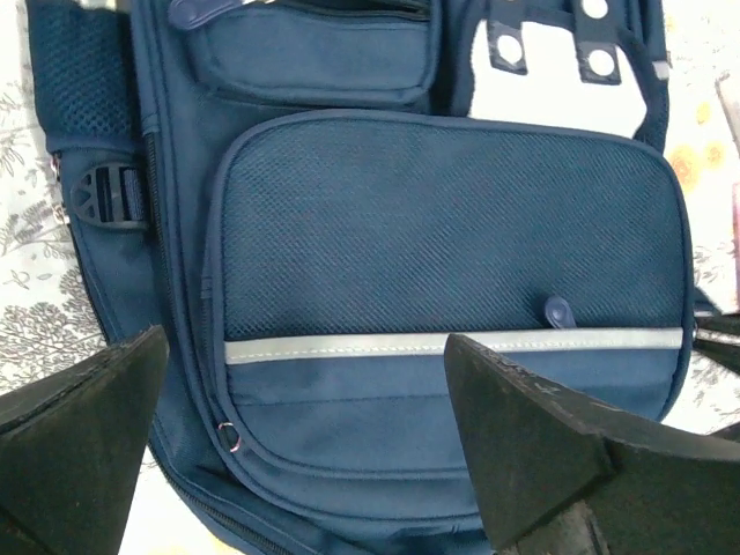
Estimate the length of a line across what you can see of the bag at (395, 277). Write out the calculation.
True size ≈ 30.5 cm
Edges: (84, 277), (692, 277)
Size in the image = 692 - 84 = 608 px
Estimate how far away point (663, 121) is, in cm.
30.5
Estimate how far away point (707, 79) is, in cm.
42.9
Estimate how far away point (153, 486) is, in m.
0.289
